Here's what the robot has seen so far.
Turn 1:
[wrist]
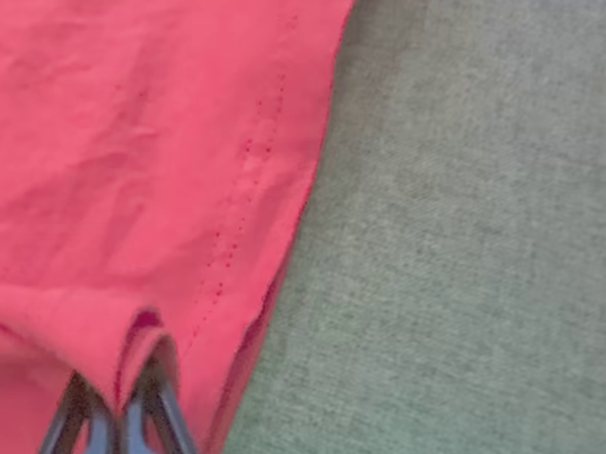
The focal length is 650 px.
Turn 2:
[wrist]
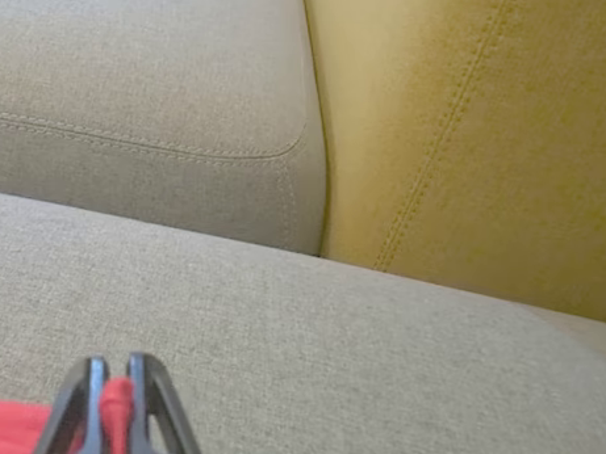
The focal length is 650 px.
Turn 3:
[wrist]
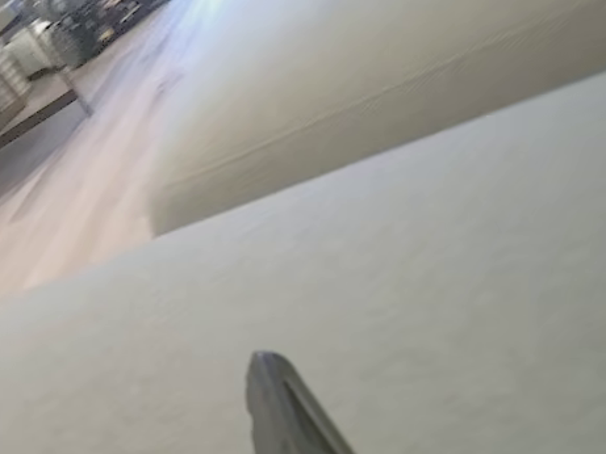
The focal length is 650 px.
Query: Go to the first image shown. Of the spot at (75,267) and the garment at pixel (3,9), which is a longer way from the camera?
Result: garment at pixel (3,9)
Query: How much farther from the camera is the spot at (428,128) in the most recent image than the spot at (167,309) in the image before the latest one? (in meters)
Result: 0.273
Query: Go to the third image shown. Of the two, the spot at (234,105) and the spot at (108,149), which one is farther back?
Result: spot at (108,149)
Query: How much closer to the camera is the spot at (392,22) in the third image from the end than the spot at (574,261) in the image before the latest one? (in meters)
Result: 0.263
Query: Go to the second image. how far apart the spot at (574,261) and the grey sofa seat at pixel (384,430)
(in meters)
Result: 0.267
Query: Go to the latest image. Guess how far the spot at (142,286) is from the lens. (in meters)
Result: 0.357
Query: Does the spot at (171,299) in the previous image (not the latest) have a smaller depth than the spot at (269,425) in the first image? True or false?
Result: False
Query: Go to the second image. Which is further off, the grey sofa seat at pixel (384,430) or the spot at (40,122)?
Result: spot at (40,122)
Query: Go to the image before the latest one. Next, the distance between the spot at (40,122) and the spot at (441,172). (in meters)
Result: 0.263
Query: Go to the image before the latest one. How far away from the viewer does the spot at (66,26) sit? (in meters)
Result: 0.514
